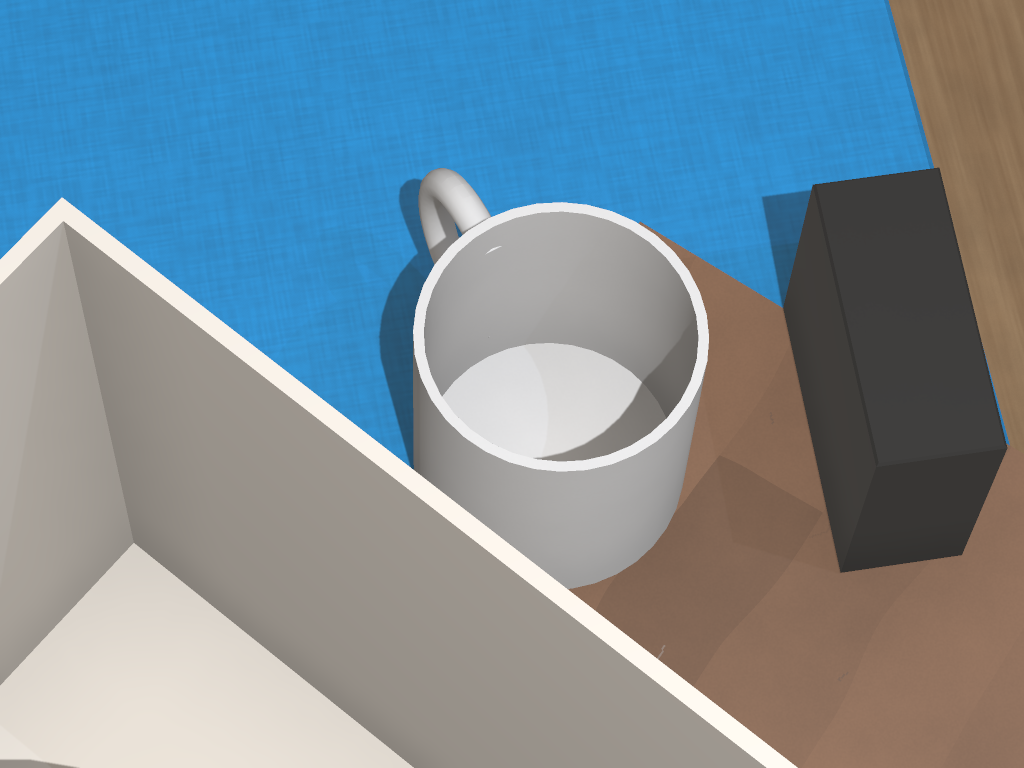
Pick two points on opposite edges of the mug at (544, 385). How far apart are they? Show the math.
True size ≈ 8.1 cm
Endpoints: (413, 360), (696, 415)
Size in pixels = √((696 − 413)² + (415 − 360)²) = 288 px
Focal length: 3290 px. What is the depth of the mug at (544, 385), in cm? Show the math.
Depth = focal length × true size ÷ size in pixels = 3290 × 8.1 ÷ 288 = 92.5 cm
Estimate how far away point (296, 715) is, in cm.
97.3
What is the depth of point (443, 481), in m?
0.96
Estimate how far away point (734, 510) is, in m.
1.01
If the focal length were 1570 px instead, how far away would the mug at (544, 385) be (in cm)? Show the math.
Depth = focal length × true size ÷ size in pixels = 1570 × 8.1 ÷ 288 = 44.2 cm
